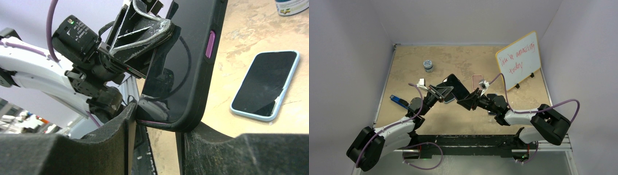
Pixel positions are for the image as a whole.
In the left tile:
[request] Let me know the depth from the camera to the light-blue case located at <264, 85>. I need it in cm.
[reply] The depth is 28.5 cm.
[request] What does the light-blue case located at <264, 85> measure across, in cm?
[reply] It's about 7.9 cm across.
